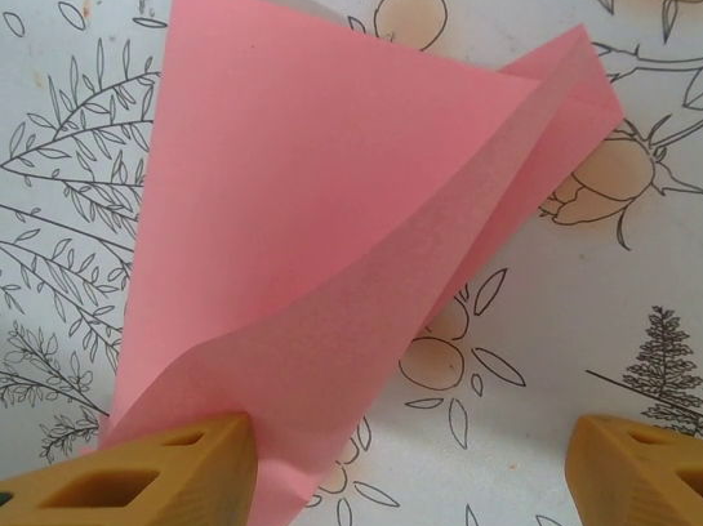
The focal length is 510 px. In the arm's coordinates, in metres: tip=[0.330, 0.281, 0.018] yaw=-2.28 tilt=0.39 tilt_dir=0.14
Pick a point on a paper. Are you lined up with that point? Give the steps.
Paper: at (297, 241)
Going straight down, the gripper lands at: (426, 420)
Error right in the picture ≈ -0.024 m
Error up in the picture ≈ 0.035 m
Picture right, in the arm's axes = (cos(yaw), sin(yaw)) = (cos(-2.28), sin(-2.28)) = (-0.651, -0.759)
Picture up, in the arm's axes = (-sin(yaw), cos(yaw)) = (0.759, -0.651)
Move = error right × picture right + error up × picture up = -0.024 × (-0.651, -0.759) + 0.035 × (0.759, -0.651) = (0.042, -0.005) m
Target = tip + move = (0.330, 0.281) + (0.042, -0.005) = (0.372, 0.276) m
Length of the move = √(0.042² + (-0.005)²) = 0.042 m
Lined up (within 0.02 m)? 0.042 ≥ 0.02, so no
